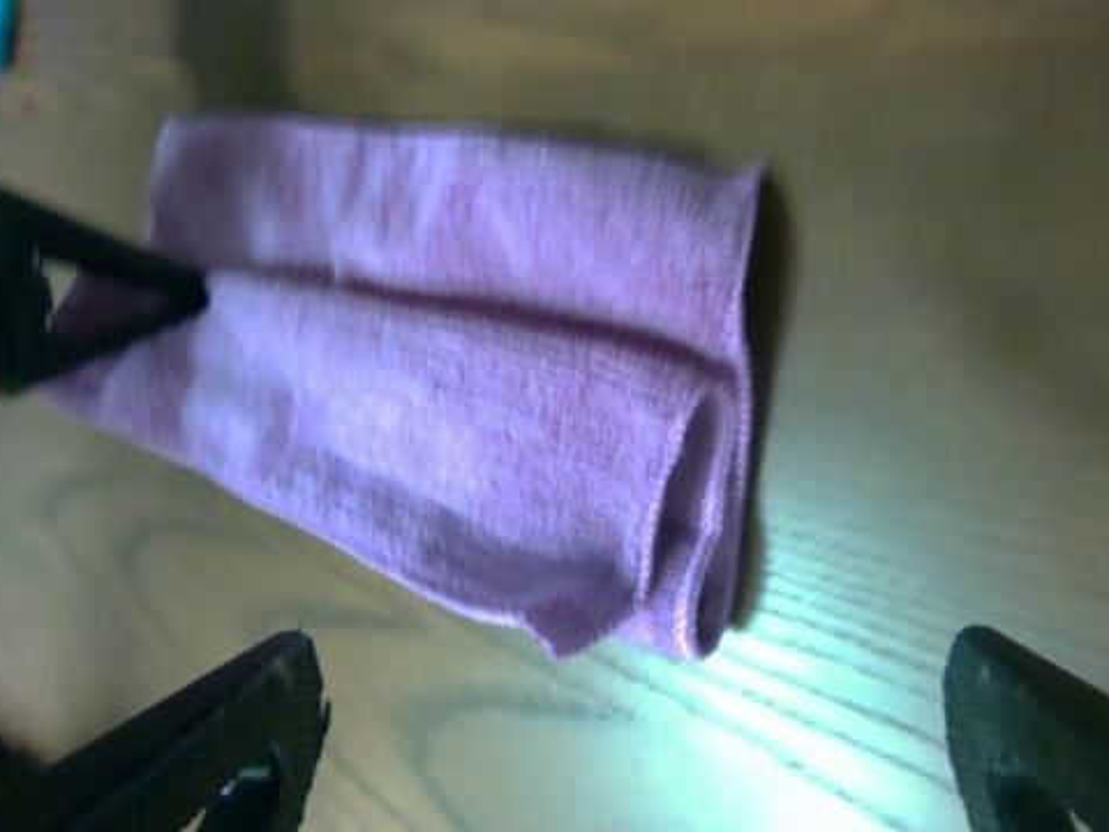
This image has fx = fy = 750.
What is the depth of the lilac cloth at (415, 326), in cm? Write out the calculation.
Actual size: about 13.4 cm
Endpoints: (381, 569), (443, 129)
Size in the image = sqrt((443 - 381)^2 + (569 - 129)^2) = 444 px
Distance = focal length * actual size / size in the image = 750 * 13.4 / 444 = 22.6 cm
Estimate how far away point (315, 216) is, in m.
0.266
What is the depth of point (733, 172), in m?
0.182
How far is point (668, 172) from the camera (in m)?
0.189
